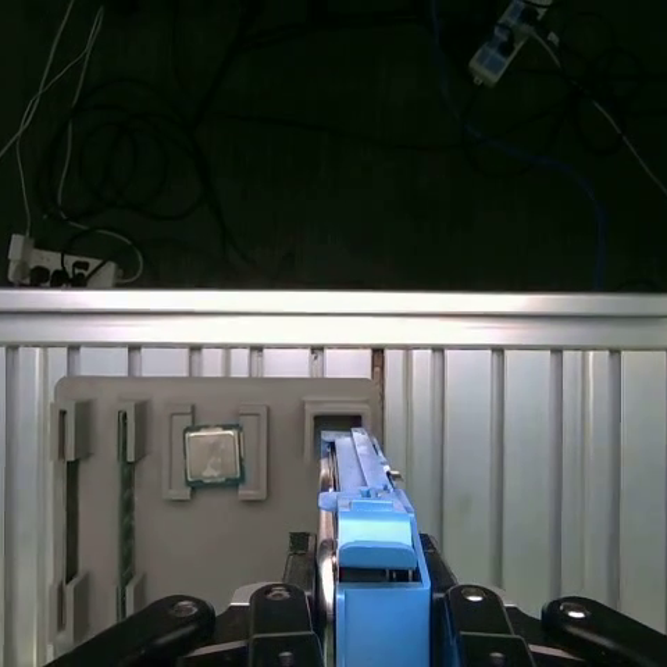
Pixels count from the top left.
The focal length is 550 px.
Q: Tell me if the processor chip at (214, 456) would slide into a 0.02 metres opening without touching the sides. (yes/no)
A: no
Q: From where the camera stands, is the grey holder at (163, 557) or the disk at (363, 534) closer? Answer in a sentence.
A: Of the grey holder at (163, 557) and the disk at (363, 534), the shallower in depth is the disk.
